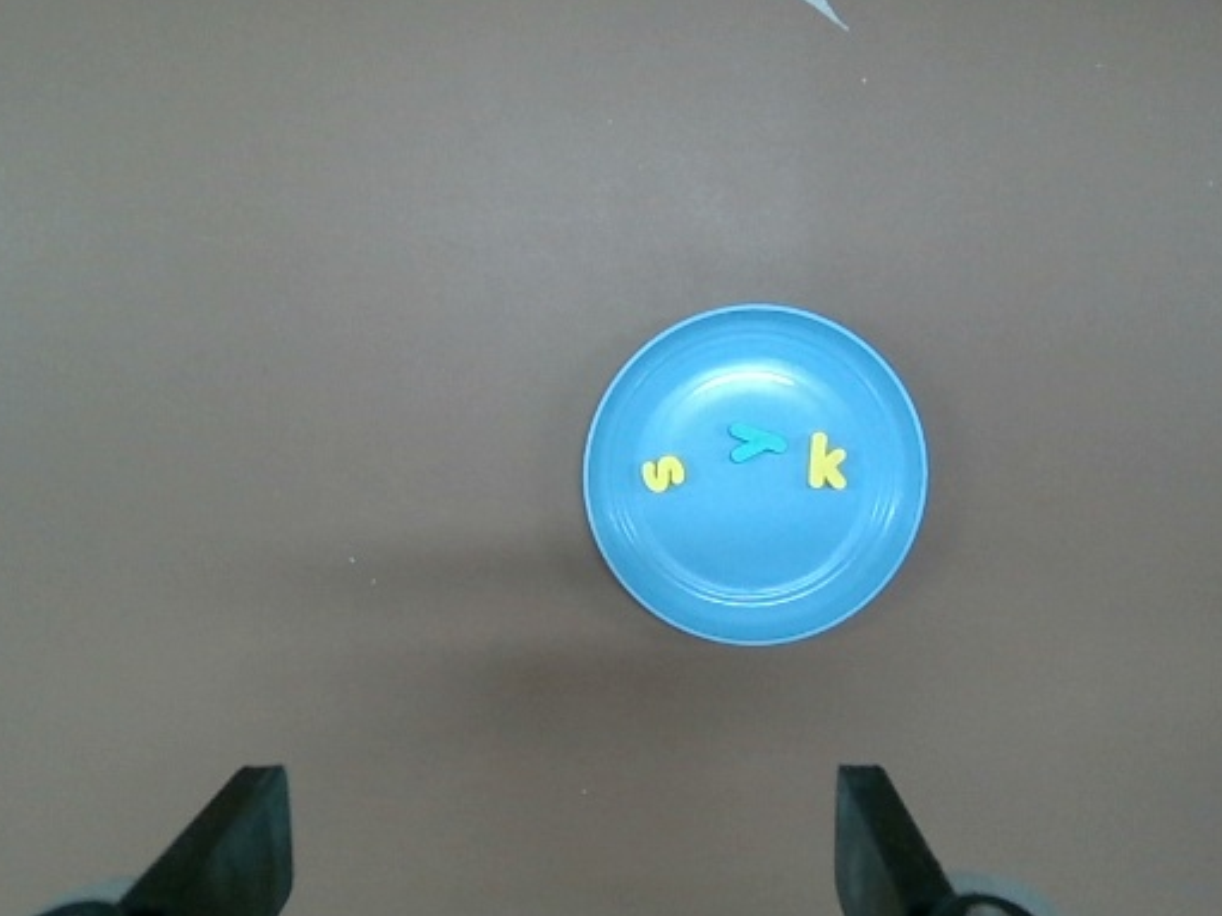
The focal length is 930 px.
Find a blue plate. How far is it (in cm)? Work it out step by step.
Location: (756, 474)
Edge pixels: (584, 475), (926, 475)
Span in pixels = 926 - 584 = 342 px
Real span ~ 19.7 cm
Distance from the camera = focal length * real span / span in pixels = 930 * 19.7 / 342 = 53.6 cm
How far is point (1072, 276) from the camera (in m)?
0.55
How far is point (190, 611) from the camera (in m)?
0.56
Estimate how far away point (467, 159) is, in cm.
54.1
